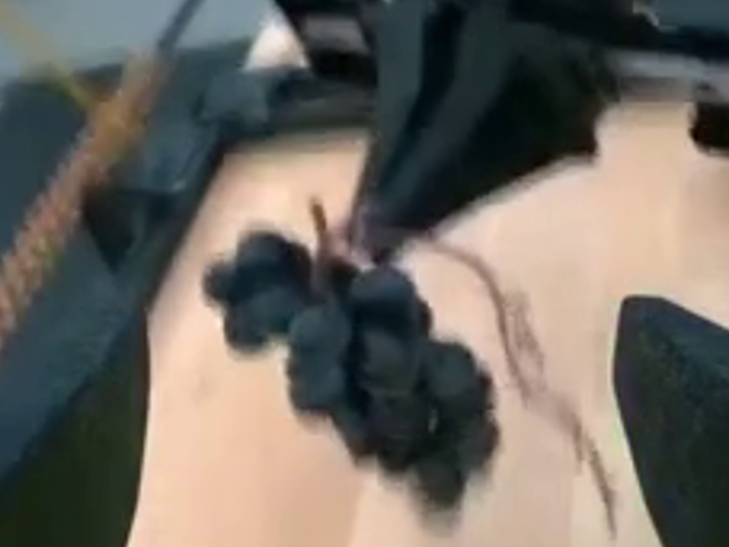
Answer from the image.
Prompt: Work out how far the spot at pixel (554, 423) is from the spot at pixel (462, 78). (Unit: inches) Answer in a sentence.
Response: The direct distance between the spot at pixel (554, 423) and the spot at pixel (462, 78) works out to 7.9 in.

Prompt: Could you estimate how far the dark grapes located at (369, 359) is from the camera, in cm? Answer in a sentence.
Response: The estimated depth of the dark grapes located at (369, 359) from the camera is 29.1 cm.

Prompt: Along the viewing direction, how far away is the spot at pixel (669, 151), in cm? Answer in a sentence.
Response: The camera sees the spot at pixel (669, 151) at a depth of 57.0 cm.

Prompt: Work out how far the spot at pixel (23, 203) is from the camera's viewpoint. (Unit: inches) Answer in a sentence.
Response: Measured from the camera, the spot at pixel (23, 203) is 98.0 in away.

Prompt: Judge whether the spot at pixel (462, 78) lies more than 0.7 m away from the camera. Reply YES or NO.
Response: NO

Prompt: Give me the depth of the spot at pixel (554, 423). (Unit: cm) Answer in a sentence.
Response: From the lens, the spot at pixel (554, 423) is about 46.3 cm away.

